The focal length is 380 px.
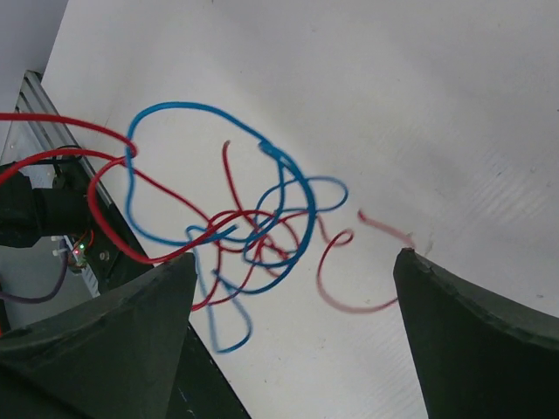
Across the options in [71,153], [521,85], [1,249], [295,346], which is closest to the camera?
[521,85]

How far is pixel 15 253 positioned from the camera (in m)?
0.70

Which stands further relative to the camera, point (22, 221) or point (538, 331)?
point (22, 221)

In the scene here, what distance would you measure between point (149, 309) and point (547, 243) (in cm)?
22.6

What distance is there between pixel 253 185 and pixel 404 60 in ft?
0.55

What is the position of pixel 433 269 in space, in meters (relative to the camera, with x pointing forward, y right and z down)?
(0.116, 0.048, 0.019)

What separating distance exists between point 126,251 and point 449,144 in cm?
38.7

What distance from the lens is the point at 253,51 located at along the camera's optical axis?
35.6 cm

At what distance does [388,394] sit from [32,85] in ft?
2.32

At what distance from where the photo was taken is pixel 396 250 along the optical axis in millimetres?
272

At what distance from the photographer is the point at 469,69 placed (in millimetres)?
243

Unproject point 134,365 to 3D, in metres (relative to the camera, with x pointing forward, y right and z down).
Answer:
(0.094, -0.036, 0.039)

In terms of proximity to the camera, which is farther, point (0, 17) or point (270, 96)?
point (0, 17)

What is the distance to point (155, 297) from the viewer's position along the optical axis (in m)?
0.11

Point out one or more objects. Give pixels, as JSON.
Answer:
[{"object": "cables", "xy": [251, 225]}]

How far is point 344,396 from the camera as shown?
29.7 cm

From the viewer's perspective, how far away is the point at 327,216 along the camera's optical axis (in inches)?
12.11

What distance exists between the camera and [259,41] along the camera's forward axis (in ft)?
1.16
